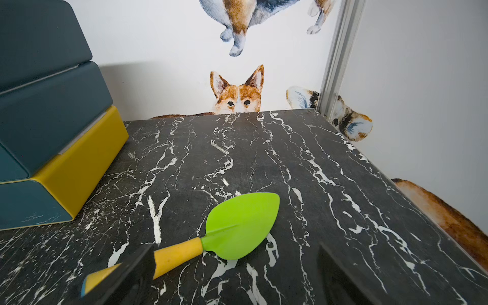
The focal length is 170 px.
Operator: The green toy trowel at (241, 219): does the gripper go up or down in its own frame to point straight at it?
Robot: down
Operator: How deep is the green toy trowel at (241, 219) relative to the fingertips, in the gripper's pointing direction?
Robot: 3.8 inches
